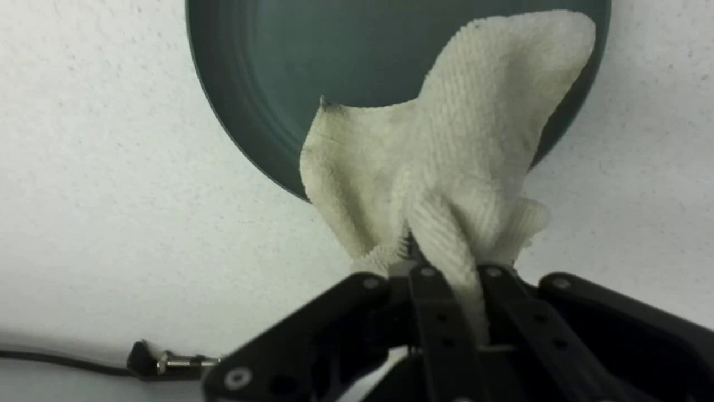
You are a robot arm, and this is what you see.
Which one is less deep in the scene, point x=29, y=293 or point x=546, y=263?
Point x=546, y=263

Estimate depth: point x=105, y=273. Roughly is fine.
Roughly 0.45 m

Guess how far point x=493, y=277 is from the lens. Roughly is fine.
Roughly 0.12 m

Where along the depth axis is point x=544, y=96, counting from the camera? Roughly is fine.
Roughly 0.17 m

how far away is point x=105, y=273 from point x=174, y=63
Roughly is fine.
Roughly 0.27 m

